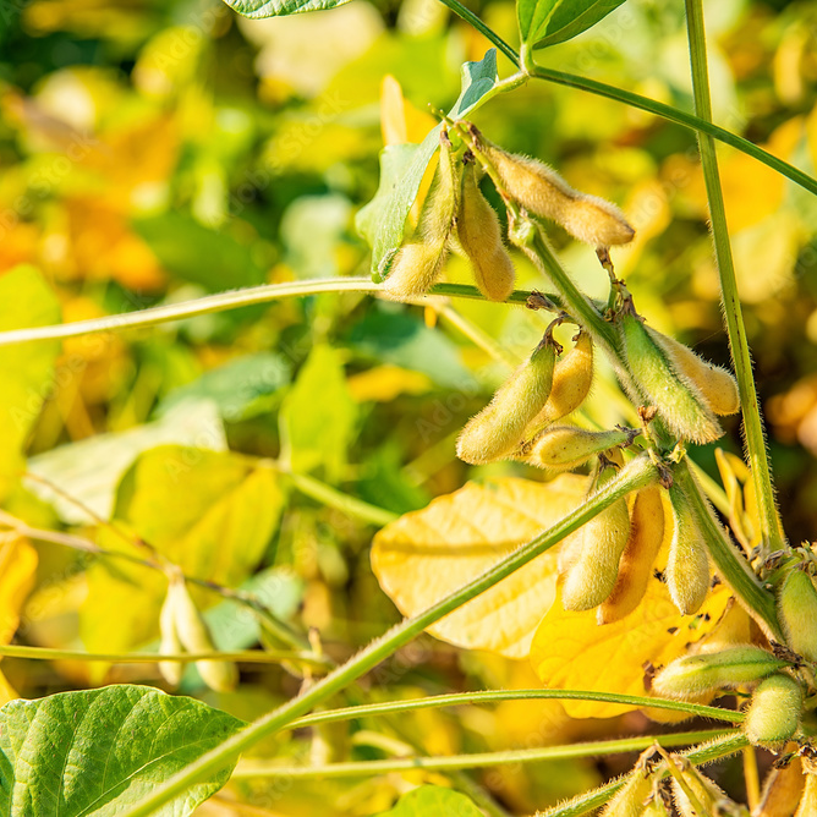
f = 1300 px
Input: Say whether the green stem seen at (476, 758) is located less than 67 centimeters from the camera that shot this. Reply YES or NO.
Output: YES
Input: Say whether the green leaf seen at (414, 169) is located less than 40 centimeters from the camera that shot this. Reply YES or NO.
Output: YES
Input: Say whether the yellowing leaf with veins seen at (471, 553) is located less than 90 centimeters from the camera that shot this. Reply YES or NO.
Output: YES
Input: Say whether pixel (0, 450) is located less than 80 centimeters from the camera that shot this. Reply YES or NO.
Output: YES
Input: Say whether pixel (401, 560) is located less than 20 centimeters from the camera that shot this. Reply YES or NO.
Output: NO
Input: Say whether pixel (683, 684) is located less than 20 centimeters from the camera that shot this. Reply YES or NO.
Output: NO
